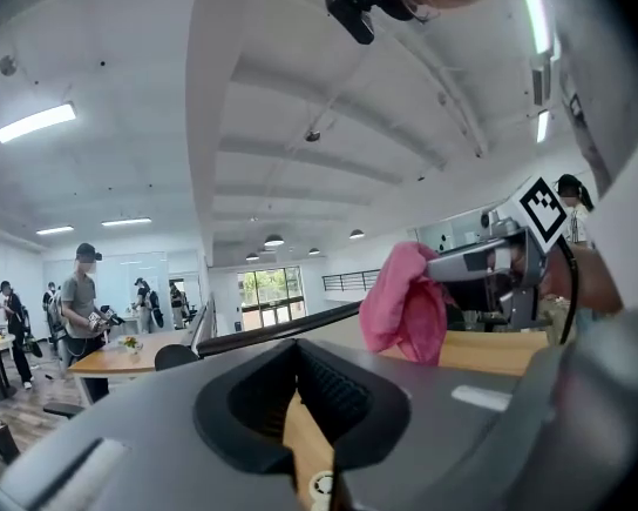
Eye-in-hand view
Compare the depth of the spot at pixel 345,187 and the spot at pixel 287,94. Which is farther? the spot at pixel 345,187
Could you tell me how far apart the spot at pixel 196,169 and the spot at pixel 411,209 really are? 6.03m
Which one is farther, camera-wise: the spot at pixel 351,159 or the spot at pixel 416,280? the spot at pixel 351,159
which is deeper the spot at pixel 411,209 or the spot at pixel 162,273 the spot at pixel 411,209
How far is the spot at pixel 287,94 from the spot at pixel 345,187? 3.58m
What depth would a depth sensor at the camera report for the spot at pixel 196,169? 1.11m
The spot at pixel 162,273 is how far from the spot at pixel 416,280? 5.26m
